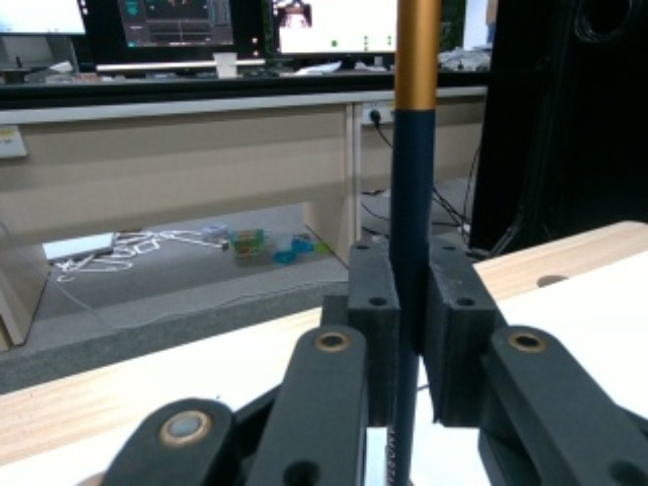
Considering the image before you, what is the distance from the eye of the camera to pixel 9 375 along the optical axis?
4.729 feet

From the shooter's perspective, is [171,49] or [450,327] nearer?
[450,327]

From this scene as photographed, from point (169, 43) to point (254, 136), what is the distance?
1.799ft

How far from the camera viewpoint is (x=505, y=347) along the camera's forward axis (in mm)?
68

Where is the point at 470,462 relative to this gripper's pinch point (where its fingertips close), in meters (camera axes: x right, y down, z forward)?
(0.060, 0.114, 0.122)

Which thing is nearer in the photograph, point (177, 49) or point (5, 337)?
point (5, 337)

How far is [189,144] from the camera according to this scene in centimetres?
145.4

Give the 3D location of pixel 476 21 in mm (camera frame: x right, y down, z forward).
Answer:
(895, -1297, 2483)

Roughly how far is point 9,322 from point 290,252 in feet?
3.360

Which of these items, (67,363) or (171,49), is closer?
(67,363)

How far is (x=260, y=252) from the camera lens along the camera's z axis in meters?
2.057

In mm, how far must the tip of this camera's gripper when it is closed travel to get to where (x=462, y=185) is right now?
1955

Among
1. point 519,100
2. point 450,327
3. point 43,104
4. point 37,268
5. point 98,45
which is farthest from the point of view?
point 37,268

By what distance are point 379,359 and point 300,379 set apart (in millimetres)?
22

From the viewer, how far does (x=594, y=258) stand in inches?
19.29

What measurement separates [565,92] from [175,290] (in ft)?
5.191

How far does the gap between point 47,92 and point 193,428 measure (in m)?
1.013

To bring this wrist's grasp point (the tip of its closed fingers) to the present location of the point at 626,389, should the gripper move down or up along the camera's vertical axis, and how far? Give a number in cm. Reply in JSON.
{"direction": "down", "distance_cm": 9.2}

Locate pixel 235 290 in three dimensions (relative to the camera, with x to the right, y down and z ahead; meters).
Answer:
(-0.350, 0.193, 1.822)

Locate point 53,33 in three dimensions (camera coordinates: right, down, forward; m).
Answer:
(-1.508, -1.178, 2.610)

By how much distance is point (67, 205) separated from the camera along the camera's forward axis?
1419mm

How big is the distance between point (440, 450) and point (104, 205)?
144.4 cm

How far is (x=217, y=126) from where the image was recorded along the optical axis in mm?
1459

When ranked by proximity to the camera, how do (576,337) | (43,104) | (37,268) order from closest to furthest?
(576,337) → (43,104) → (37,268)

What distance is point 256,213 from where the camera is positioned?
2450 mm

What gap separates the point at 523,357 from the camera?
0.212 ft

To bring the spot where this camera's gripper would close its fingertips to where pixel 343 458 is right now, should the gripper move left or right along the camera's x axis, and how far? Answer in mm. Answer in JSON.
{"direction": "left", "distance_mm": 19}
